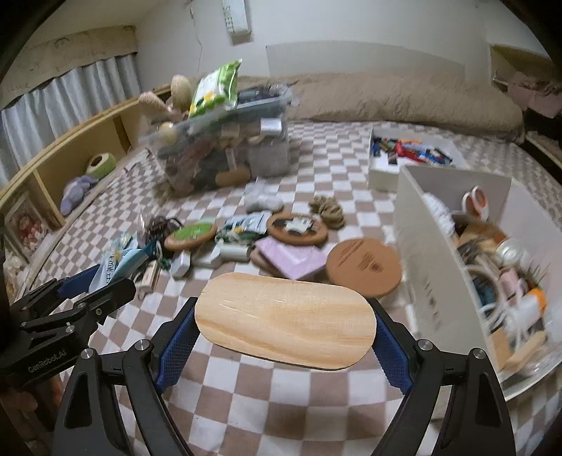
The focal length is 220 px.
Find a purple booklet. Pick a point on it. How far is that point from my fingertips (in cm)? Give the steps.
Where the fingertips would meet: at (285, 302), depth ≈ 12.9 cm
Purple booklet: at (295, 262), depth ≈ 27.4 cm
Forward = object depth - fingertip depth = 27.4 - 12.9 = 14.5 cm
Right of the fingertips ≈ 1.4 cm
Down from the fingertips ≈ -1.2 cm
Distance = √(forward² + right² + down²) = √(14.5² + 1.4² + (-1.2)²) = 14.6 cm
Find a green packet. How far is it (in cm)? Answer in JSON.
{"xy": [217, 87], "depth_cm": 34.7}
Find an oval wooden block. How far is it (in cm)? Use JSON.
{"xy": [291, 322], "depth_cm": 9.1}
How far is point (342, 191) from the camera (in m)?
0.43
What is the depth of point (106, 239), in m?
0.42
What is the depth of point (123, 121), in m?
0.83
